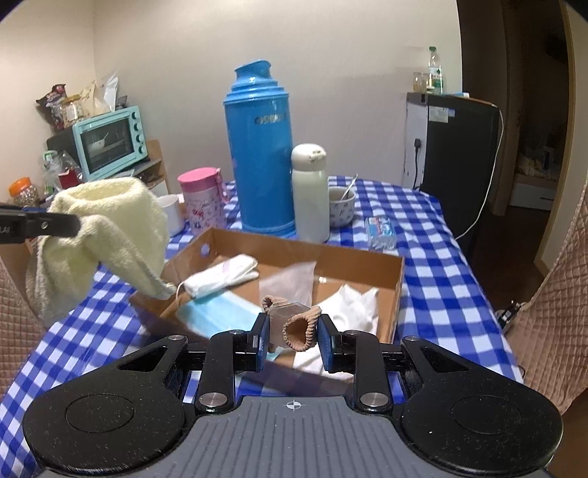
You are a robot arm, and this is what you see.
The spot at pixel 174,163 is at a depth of 131.5 cm.
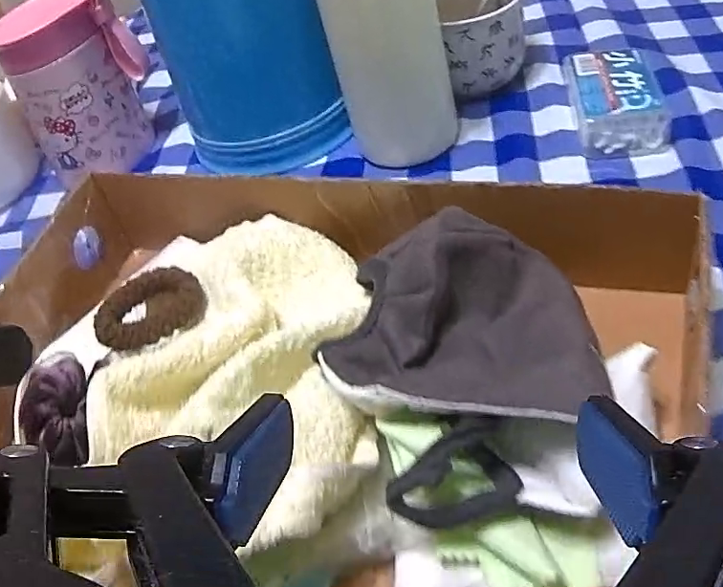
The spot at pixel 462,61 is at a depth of 44.5 cm.
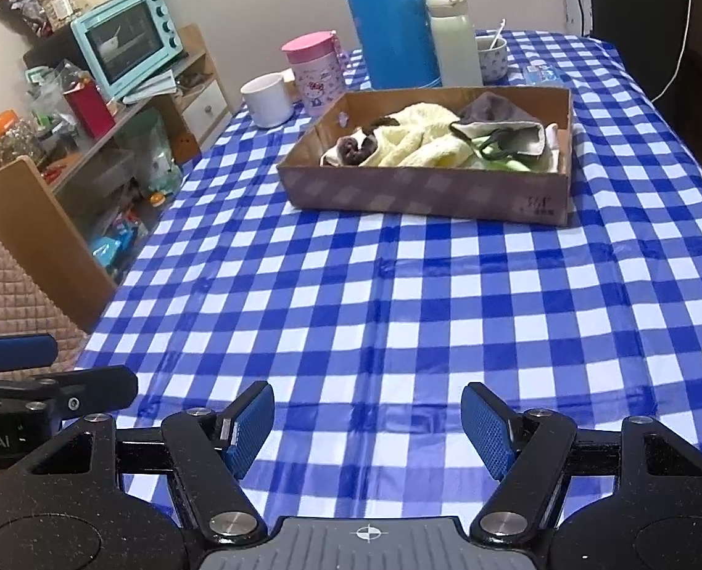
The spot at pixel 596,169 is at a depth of 48.8 cm.
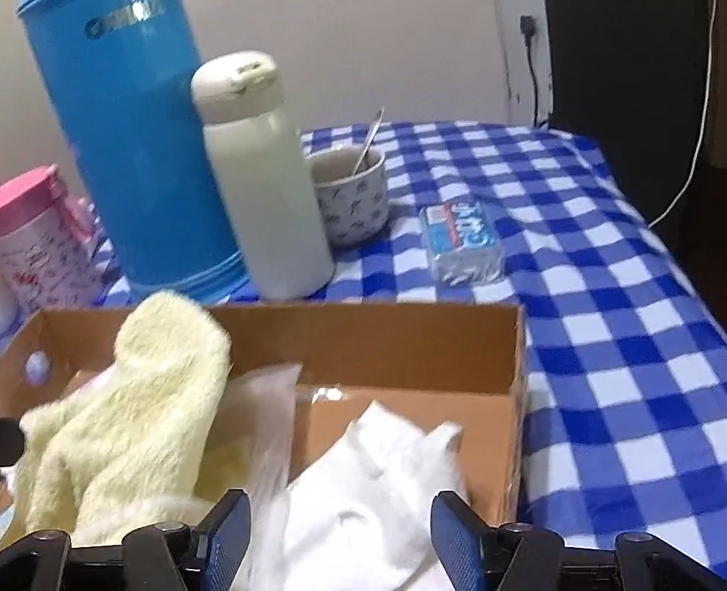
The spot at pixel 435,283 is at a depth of 41.0 cm.
